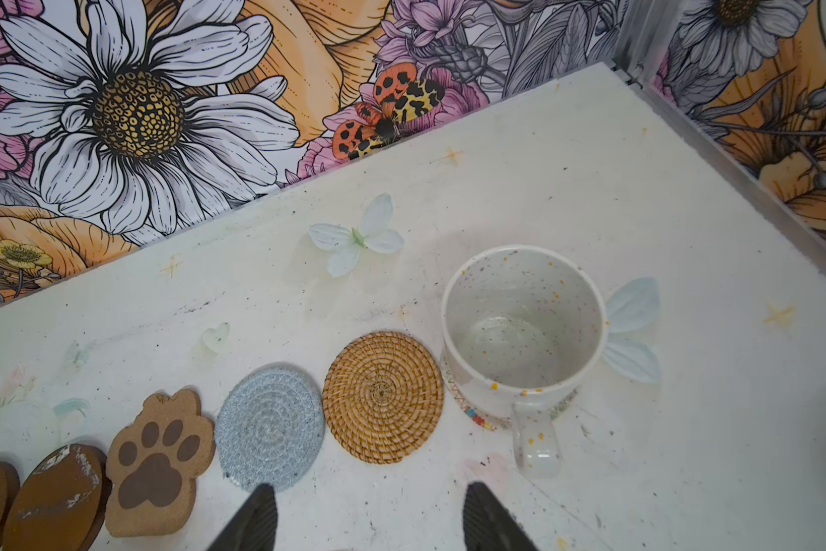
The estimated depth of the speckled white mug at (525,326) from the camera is 28.1cm.
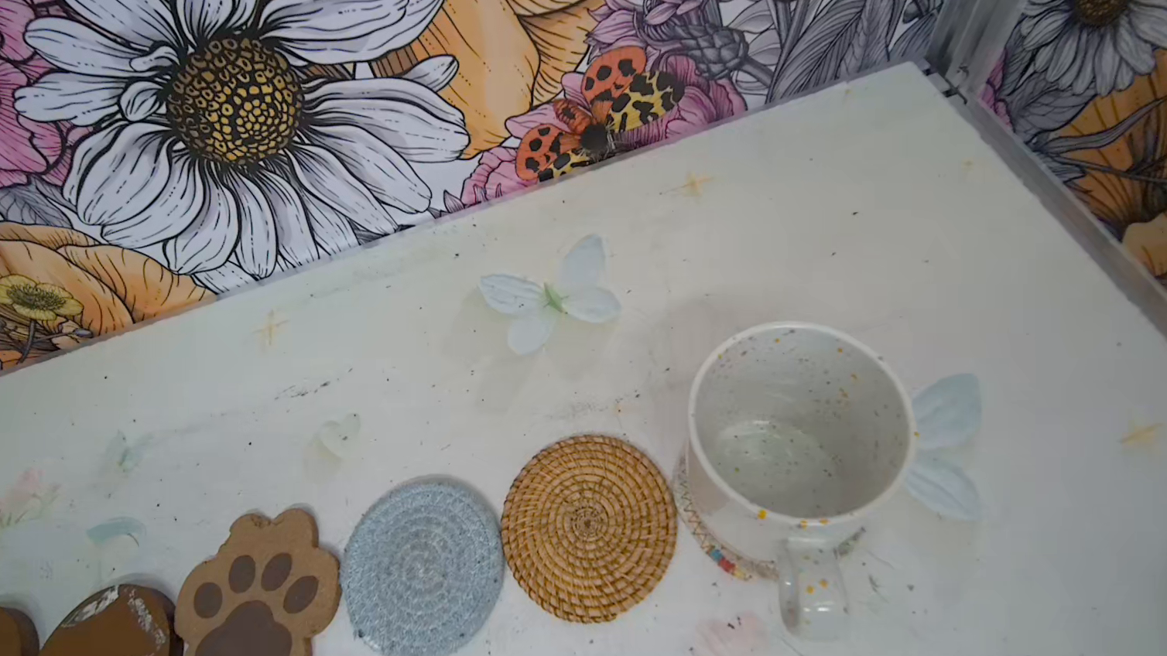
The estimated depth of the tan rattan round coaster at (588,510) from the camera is 32.1cm.
